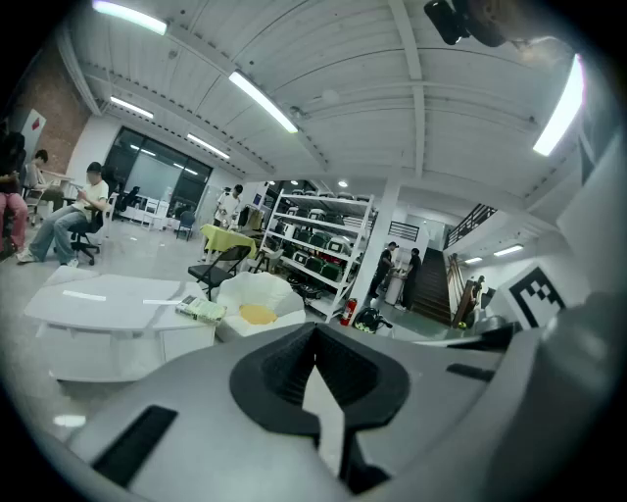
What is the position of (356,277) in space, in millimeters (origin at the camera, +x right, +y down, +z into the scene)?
(755, 437, 2442)

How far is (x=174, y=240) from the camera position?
10.469 feet

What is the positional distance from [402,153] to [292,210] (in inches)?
93.33

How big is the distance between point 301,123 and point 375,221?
2.153 m

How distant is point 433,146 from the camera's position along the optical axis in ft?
5.022

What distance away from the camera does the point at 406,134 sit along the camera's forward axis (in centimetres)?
159.8

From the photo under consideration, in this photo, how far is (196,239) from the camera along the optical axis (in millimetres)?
4092

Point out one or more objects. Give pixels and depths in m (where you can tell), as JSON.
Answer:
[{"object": "table", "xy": [99, 302]}, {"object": "book", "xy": [201, 310], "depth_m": 0.673}]

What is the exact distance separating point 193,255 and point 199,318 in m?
3.097

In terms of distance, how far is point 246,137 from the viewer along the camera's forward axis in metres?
2.821

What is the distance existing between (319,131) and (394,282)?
3.857 metres

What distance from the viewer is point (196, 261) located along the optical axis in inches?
104.29

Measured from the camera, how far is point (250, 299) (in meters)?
1.444

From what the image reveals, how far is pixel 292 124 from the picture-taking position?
67.72 inches

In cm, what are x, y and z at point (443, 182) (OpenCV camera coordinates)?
(227.0, -120.3, 191.9)

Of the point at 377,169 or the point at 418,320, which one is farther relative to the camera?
the point at 418,320

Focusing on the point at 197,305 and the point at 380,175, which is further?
the point at 380,175
